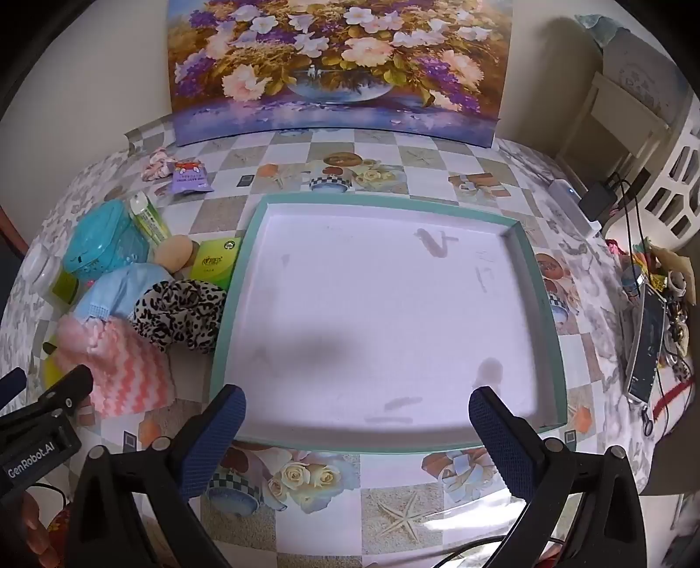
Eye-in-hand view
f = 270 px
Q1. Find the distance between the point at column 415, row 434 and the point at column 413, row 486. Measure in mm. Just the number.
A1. 44

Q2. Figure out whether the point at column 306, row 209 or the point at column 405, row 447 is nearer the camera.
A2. point at column 405, row 447

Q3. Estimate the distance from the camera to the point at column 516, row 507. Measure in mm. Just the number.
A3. 158

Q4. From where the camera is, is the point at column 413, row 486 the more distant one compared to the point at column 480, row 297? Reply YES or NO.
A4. NO

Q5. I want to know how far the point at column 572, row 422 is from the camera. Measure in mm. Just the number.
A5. 191

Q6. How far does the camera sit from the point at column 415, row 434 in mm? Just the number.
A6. 189

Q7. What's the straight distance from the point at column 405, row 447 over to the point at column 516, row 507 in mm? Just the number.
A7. 133

